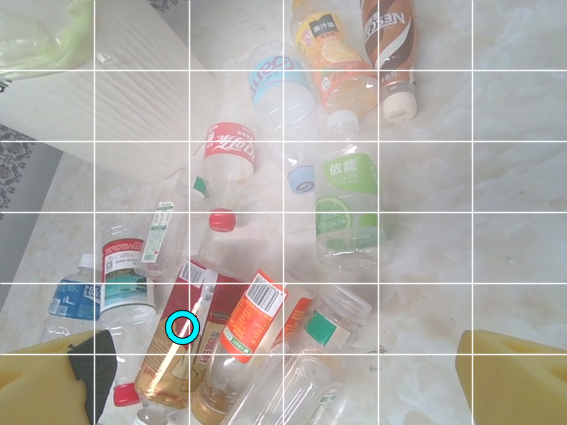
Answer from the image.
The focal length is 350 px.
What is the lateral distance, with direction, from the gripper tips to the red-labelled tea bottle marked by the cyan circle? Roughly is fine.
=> Estimate: 10cm to the left.
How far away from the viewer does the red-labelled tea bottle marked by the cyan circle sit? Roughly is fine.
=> Roughly 33cm.
